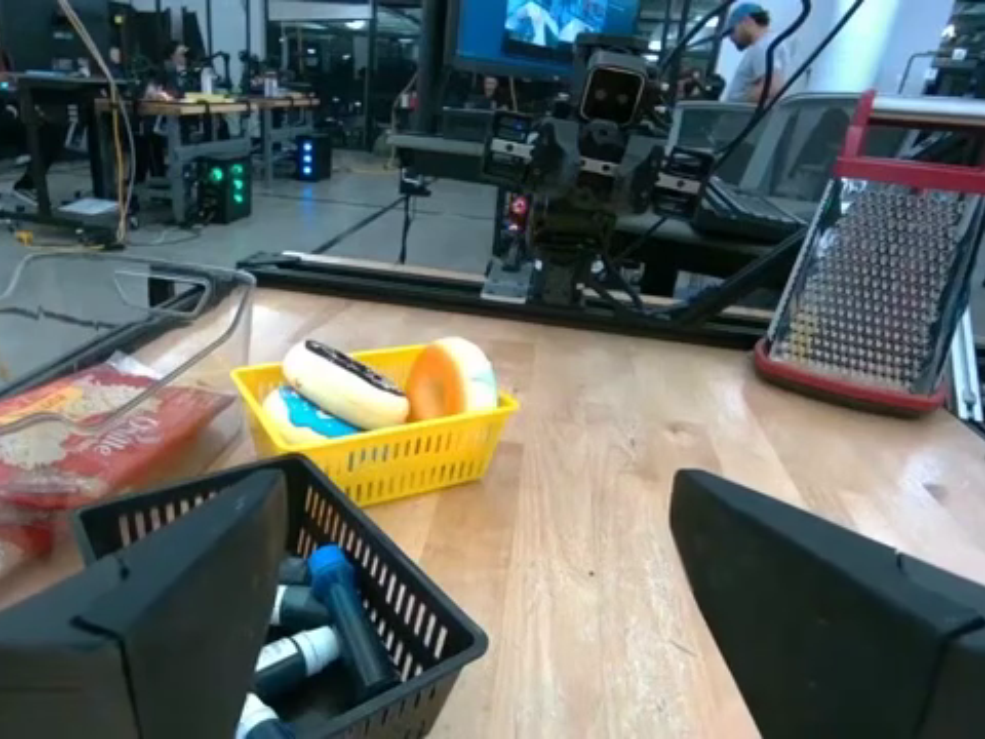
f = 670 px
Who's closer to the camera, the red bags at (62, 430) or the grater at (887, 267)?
The red bags.

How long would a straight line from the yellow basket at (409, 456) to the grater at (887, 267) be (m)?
0.460 metres.

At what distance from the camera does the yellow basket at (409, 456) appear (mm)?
384 millimetres.

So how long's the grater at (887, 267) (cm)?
25.1 centimetres.

